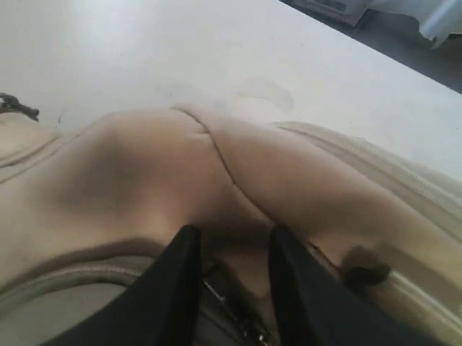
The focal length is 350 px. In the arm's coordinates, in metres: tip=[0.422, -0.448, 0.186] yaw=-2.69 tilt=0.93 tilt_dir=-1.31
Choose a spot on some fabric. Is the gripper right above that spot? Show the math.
Fabric: pixel (232, 232)
Spot straight below the gripper: (231, 255)
Offset right in the image ≈ -0.001 m
Offset up in the image ≈ 0.007 m
Image right, in the arm's axes = (cos(yaw), sin(yaw)) = (cos(-2.69), sin(-2.69)) = (-0.900, -0.436)
Image up, in the arm's axes = (-sin(yaw), cos(yaw)) = (0.436, -0.900)
Move = offset right × image right + offset up × image up = -0.001 × (-0.900, -0.436) + 0.007 × (0.436, -0.900) = (0.004, -0.006) m
New position = tip + move = (0.422, -0.448) + (0.004, -0.006) = (0.426, -0.454) m
Length of the move = √(0.004² + (-0.006)²) = 0.007 m
Lined up (within 0.02 m)? 0.007 < 0.02, so yes
